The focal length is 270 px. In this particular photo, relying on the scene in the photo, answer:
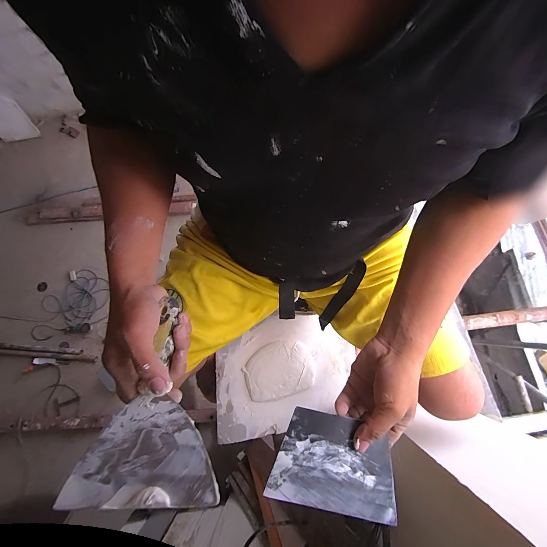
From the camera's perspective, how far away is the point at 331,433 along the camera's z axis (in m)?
0.326

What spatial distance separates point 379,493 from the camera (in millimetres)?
311

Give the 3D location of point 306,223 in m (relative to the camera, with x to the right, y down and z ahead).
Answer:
(0.036, -0.055, 0.300)

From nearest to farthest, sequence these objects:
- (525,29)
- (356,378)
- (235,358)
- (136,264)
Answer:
(525,29) < (136,264) < (356,378) < (235,358)

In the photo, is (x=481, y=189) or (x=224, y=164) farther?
(x=481, y=189)

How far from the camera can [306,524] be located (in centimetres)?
80.3

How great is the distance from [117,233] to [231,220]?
130 millimetres

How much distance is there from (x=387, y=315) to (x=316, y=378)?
57.4 cm

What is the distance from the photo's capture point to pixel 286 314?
0.431m

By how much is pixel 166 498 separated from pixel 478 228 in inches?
16.34

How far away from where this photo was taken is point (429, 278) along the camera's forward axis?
12.92 inches

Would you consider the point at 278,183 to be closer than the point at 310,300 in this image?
Yes

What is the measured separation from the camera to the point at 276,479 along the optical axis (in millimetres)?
311

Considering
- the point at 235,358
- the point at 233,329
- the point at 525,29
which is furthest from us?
the point at 235,358

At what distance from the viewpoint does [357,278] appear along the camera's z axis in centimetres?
45.1

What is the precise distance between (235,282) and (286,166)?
30.8 cm

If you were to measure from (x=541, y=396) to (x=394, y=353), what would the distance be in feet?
8.689

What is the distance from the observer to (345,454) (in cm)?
32.1

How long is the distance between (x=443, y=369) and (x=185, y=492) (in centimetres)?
41.7

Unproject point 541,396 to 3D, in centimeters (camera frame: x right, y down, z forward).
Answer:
(198.4, 91.4, 201.6)

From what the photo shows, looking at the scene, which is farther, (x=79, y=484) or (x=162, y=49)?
(x=79, y=484)

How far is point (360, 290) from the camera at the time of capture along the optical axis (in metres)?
0.475

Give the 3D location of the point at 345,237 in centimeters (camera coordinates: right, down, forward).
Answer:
(8.5, -4.3, 32.4)
